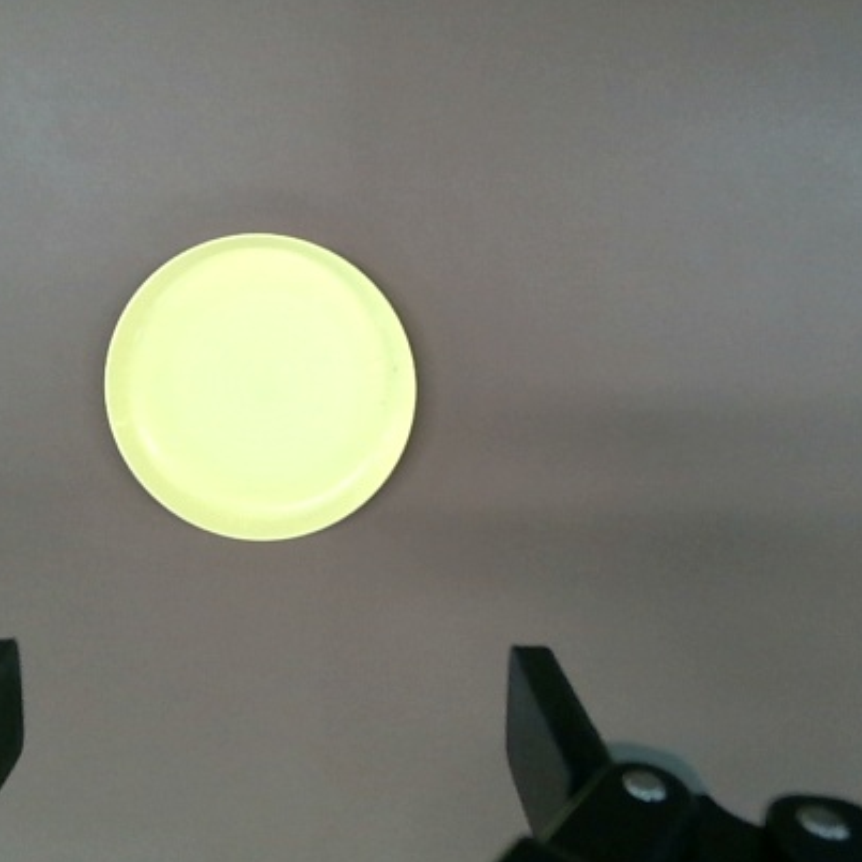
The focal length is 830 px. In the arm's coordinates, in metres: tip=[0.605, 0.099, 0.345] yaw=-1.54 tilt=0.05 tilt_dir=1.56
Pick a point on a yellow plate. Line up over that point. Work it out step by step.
Yellow plate: pixel (259, 368)
Going straight down, the gripper lands at: (331, 396)
Offset right in the picture ≈ -0.044 m
Offset up in the picture ≈ 0.016 m
Picture right, in the arm's axes = (cos(yaw), sin(yaw)) = (cos(-1.54), sin(-1.54)) = (0.031, -1.000)
Picture up, in the arm's axes = (-sin(yaw), cos(yaw)) = (1.000, 0.031)
Move = offset right × picture right + offset up × picture up = -0.044 × (0.031, -1.000) + 0.016 × (1.000, 0.031) = (0.015, 0.044) m
Goal = tip + move = (0.605, 0.099) + (0.015, 0.044) = (0.620, 0.143) m
Length of the move = √(0.015² + 0.044²) = 0.046 m
Lined up before moving (within 0.02 m)? 0.046 ≥ 0.02, so no
